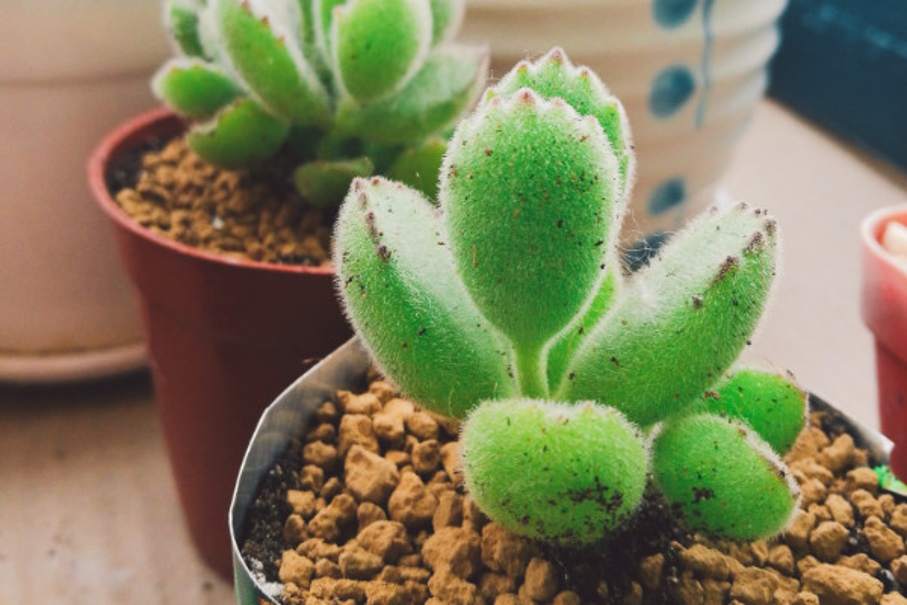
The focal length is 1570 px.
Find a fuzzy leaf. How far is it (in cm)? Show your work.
Pixel: (528, 214)
Edge pixels: (528, 89), (531, 347)
Apparent span = √((531 - 528)² + (347 - 89)²) = 258 px
Real span ≈ 3.1 cm
Depth = focal length × real span / apparent span = 1570 × 3.1 / 258 = 18.9 cm
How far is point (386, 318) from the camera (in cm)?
19.8
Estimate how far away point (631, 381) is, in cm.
19.7
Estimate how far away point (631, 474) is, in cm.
19.0
